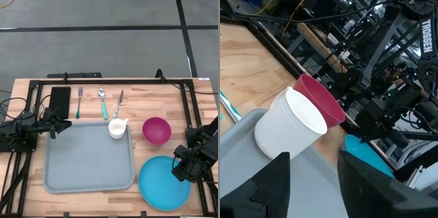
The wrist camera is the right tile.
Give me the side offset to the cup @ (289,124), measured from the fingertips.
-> Left: 2.0 centimetres.
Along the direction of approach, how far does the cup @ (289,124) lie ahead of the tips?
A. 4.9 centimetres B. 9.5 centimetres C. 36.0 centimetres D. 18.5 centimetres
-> D
